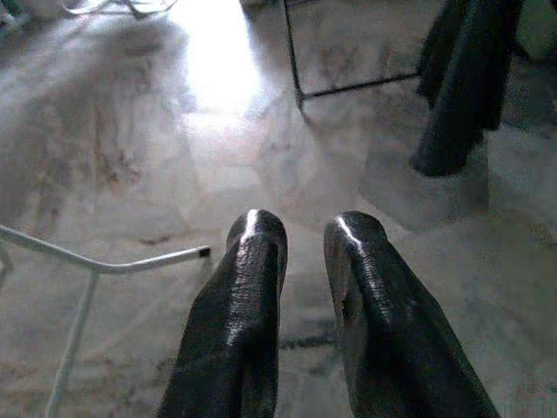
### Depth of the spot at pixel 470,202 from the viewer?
It's about 870 millimeters away.

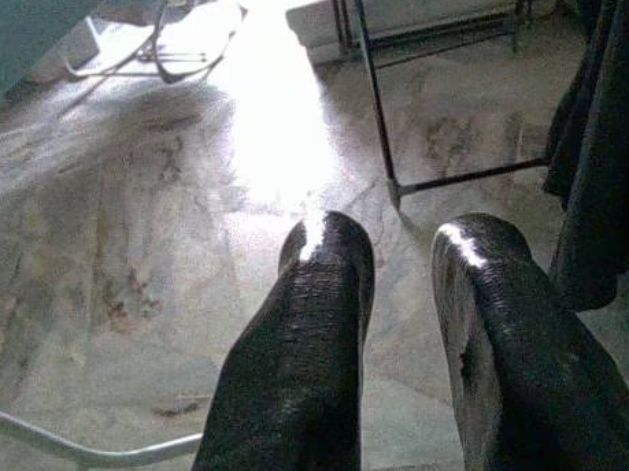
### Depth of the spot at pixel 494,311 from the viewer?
It's about 67 millimeters away.

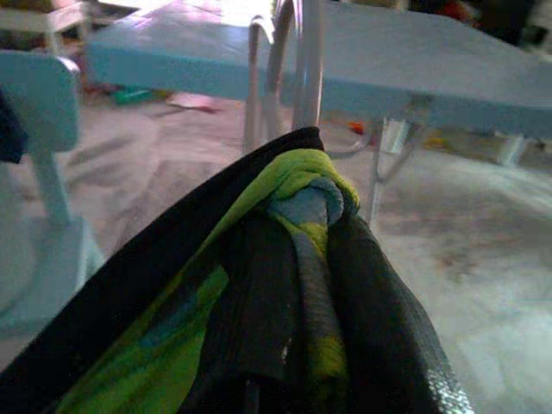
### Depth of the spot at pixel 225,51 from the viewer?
It's about 479 millimeters away.

